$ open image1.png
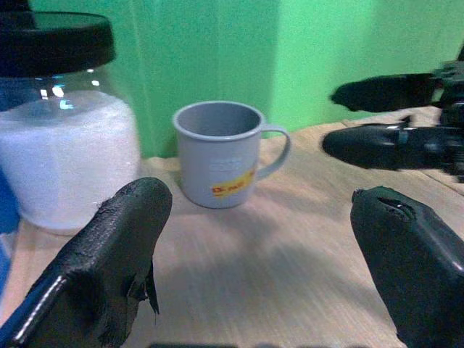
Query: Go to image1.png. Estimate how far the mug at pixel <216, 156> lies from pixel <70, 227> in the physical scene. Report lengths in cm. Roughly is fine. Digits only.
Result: 14
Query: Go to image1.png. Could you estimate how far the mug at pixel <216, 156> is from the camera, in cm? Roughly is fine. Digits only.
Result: 25
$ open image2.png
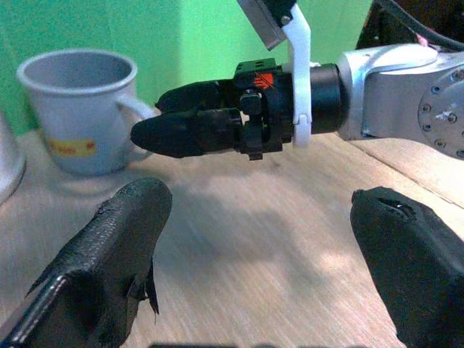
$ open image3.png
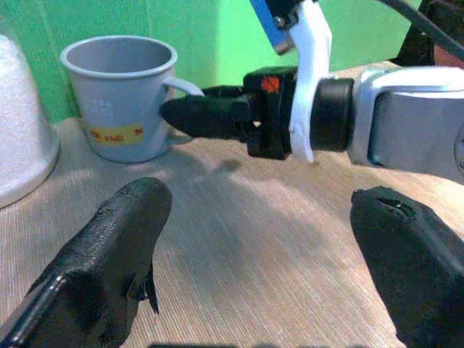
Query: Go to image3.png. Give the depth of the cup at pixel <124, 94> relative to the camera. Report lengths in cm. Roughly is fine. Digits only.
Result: 20
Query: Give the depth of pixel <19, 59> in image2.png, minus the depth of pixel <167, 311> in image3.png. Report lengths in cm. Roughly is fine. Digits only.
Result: 7
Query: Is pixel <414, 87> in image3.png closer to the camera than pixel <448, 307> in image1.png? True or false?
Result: false
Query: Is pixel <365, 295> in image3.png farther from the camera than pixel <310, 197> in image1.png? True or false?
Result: false
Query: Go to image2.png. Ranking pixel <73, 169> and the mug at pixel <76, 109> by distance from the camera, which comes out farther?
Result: pixel <73, 169>
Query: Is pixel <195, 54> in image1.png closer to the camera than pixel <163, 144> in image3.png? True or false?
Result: false
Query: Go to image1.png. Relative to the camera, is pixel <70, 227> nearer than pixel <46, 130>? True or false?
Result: false
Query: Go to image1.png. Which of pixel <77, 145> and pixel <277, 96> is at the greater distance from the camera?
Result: pixel <277, 96>
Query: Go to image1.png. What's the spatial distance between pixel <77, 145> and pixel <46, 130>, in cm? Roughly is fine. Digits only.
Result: 2
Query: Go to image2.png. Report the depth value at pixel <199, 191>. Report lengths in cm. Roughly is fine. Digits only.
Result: 26
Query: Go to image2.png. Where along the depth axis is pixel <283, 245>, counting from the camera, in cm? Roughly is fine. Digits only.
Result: 23
